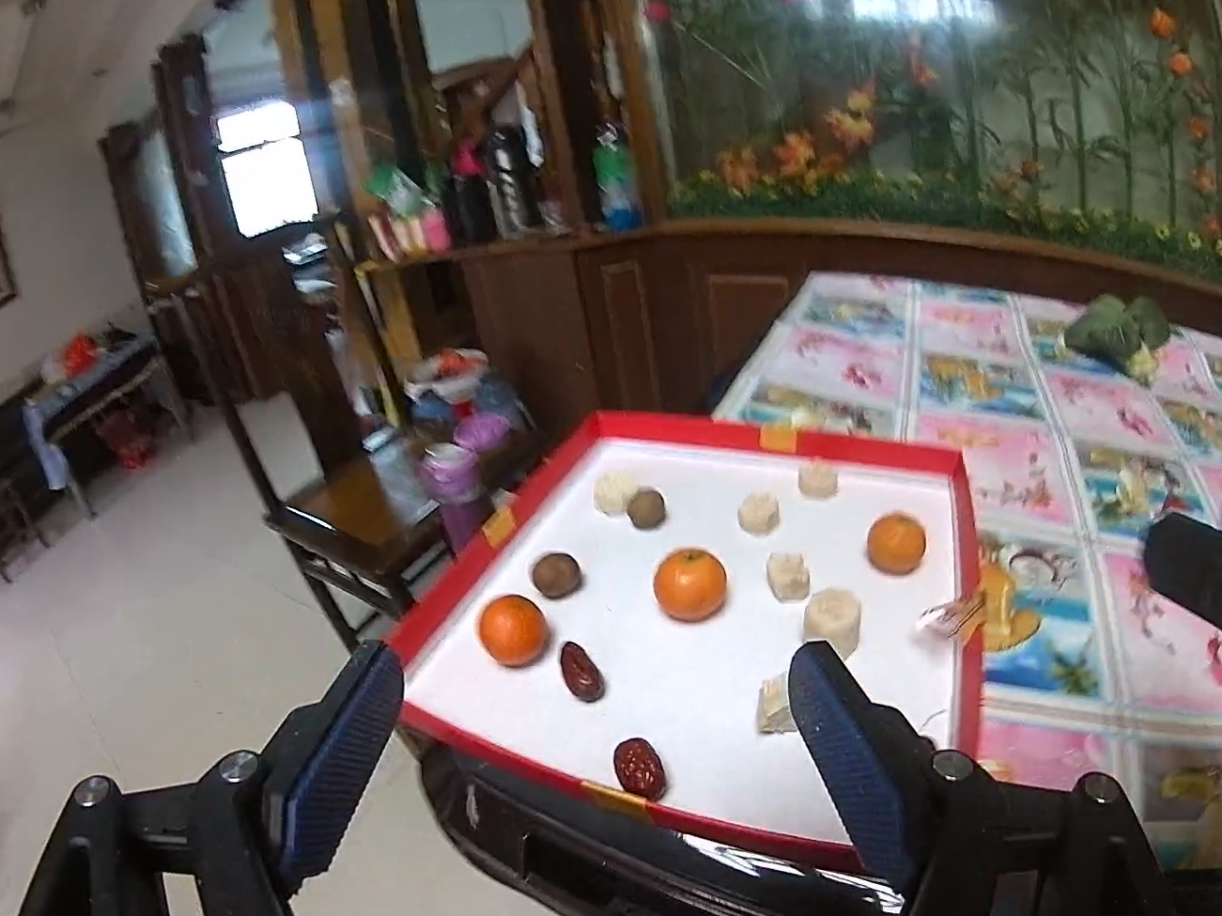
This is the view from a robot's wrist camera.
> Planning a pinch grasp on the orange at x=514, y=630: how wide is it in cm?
About 3.3 cm across.
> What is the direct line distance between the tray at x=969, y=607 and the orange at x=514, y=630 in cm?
I'd say 21.1 cm.
